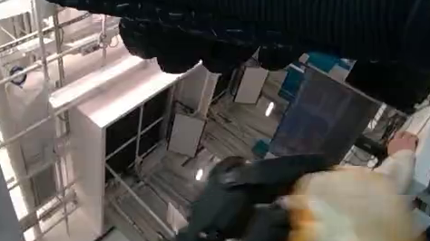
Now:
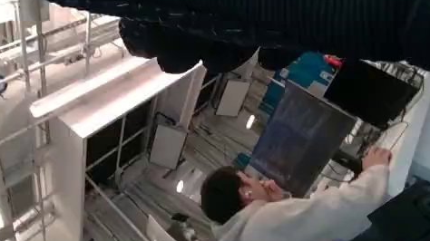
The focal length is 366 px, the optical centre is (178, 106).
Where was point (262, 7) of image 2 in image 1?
on the gripper
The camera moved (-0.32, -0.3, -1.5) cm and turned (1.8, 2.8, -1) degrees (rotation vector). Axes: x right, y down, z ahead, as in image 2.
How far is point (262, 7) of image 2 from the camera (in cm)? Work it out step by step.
In image 1: it moves with the camera, so can't triangulate
Depth: about 6.3 cm
